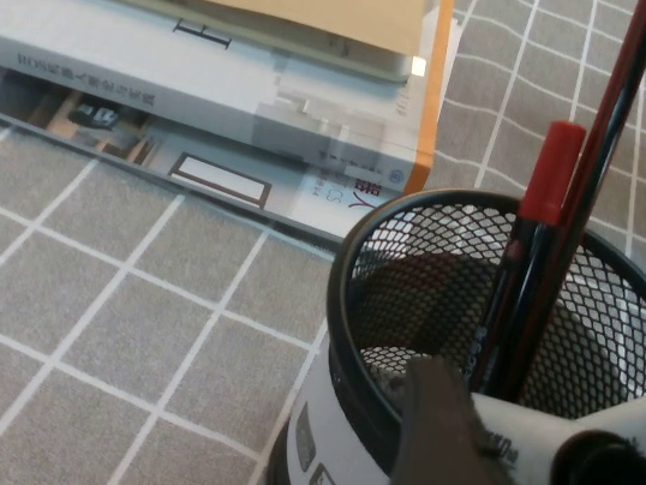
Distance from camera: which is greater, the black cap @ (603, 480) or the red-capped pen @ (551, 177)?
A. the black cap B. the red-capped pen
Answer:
B
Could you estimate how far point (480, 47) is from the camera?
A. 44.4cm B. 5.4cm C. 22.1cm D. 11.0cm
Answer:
A
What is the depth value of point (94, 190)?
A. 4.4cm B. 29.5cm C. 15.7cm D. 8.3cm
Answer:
B
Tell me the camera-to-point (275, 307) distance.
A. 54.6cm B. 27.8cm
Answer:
B
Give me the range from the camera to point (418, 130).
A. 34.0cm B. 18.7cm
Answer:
A
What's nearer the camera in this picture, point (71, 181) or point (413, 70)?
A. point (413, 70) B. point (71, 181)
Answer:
B
